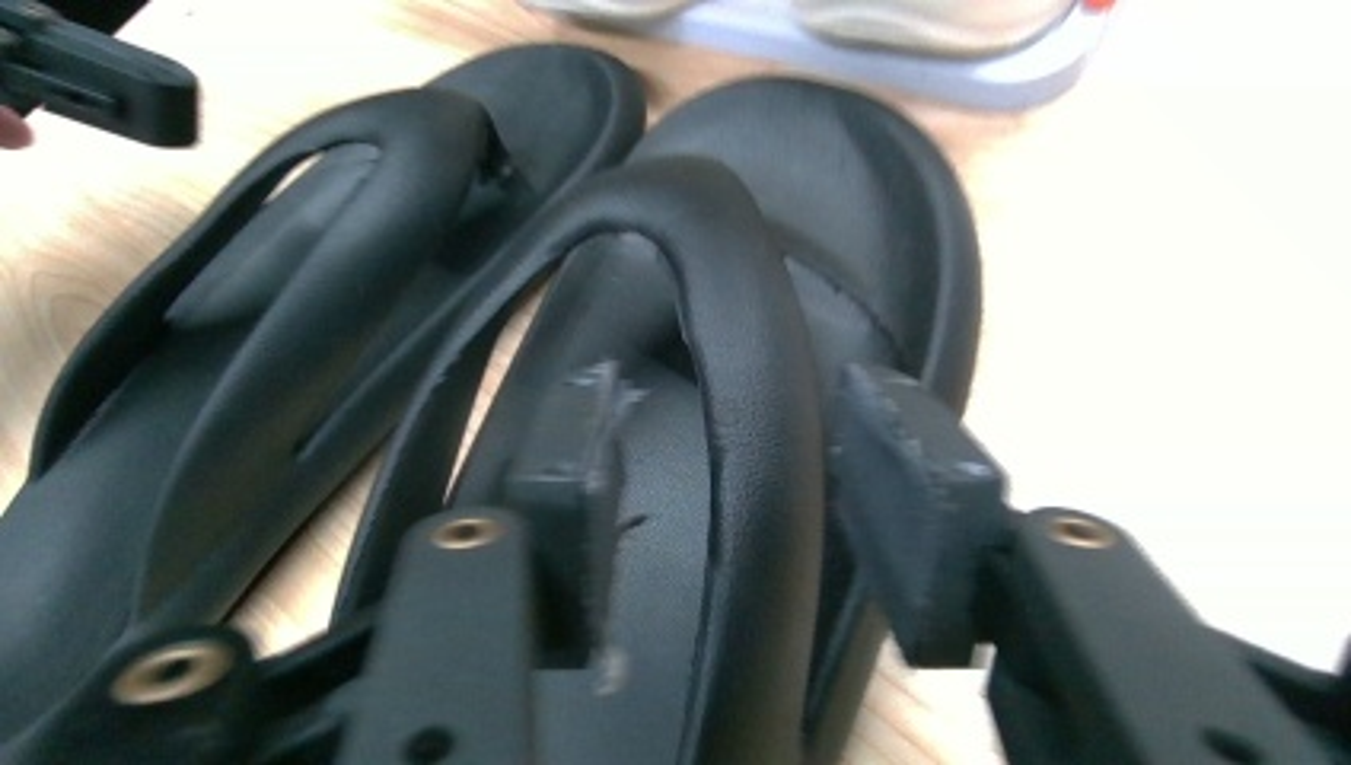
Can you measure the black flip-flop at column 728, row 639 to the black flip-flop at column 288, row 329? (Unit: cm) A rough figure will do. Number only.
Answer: 14
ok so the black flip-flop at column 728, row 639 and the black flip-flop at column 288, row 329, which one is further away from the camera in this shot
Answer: black flip-flop at column 288, row 329
